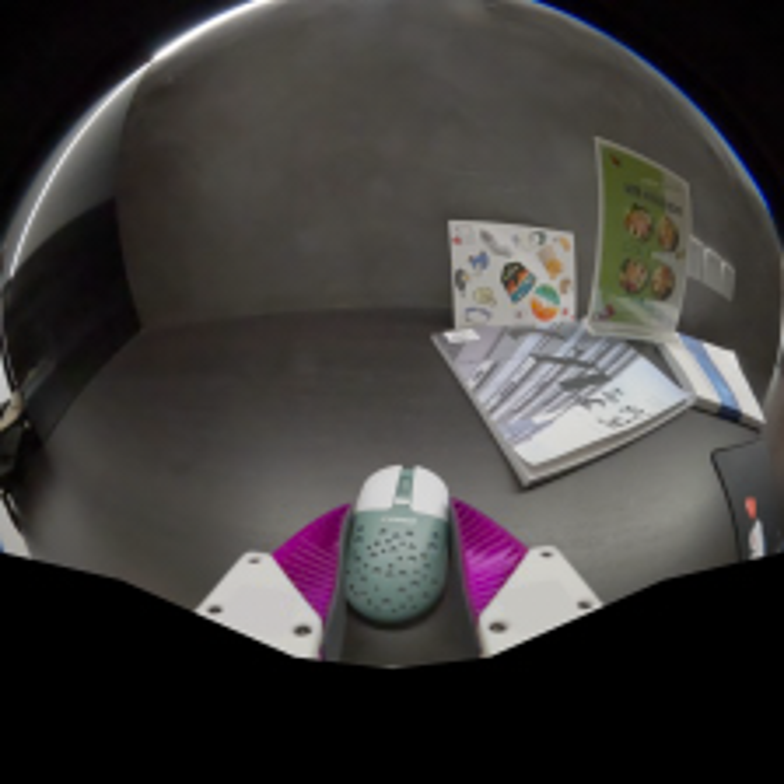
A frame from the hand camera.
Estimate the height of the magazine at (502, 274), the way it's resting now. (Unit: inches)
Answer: approximately 5.5 in
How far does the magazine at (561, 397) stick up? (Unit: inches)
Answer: approximately 1.0 in
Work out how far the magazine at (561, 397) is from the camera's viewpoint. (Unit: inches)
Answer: approximately 10.8 in
